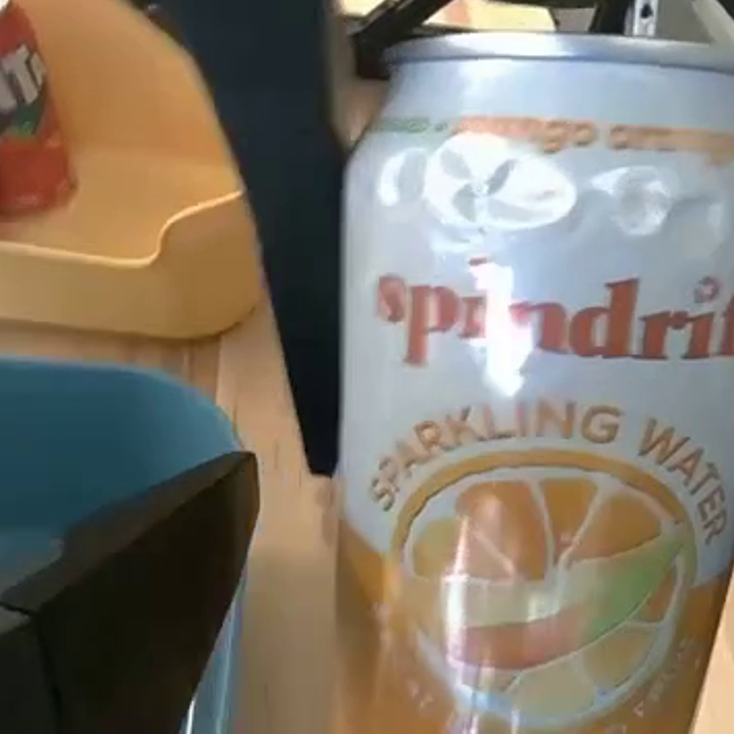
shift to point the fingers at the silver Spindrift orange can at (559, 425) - 0 inches to the right, 1 inch up
